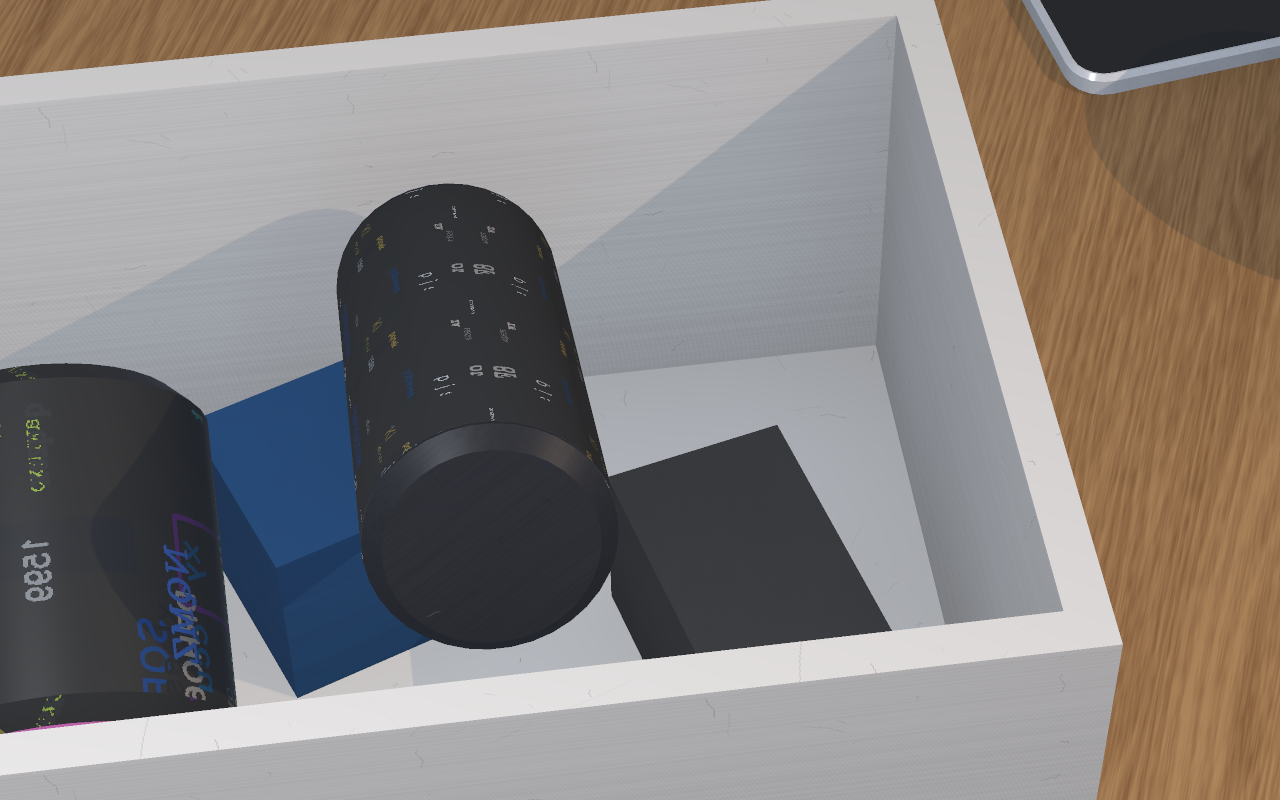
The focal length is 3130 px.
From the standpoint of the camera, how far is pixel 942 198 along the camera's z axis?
28.07 inches

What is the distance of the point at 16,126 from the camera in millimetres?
736

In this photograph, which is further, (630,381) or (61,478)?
(630,381)

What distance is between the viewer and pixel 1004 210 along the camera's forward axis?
0.872 meters

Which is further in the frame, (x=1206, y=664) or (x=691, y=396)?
(x=691, y=396)

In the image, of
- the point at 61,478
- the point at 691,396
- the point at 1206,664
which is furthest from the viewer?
the point at 691,396

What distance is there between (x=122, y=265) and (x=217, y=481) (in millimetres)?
65

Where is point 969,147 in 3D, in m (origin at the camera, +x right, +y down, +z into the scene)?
(0.075, -0.058, 0.717)

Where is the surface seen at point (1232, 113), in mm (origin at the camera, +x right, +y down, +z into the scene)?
(170, -82, 896)

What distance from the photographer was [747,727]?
62.7cm

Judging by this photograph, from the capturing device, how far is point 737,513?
2.421 ft

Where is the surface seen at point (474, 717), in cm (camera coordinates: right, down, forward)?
(-3.2, 6.2, 61.3)

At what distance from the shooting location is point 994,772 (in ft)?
2.137

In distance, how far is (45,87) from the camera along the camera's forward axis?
2.409 ft

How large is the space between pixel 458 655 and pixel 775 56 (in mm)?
165

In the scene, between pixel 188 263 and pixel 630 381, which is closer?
pixel 188 263

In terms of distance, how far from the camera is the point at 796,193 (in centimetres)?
78.8

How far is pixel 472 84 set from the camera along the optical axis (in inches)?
29.34

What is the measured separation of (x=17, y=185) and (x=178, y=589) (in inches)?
4.67

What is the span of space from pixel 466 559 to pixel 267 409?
132mm

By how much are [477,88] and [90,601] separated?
158mm

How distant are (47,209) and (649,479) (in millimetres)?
160

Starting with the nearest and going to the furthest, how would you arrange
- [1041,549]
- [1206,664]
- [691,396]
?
[1041,549] < [1206,664] < [691,396]
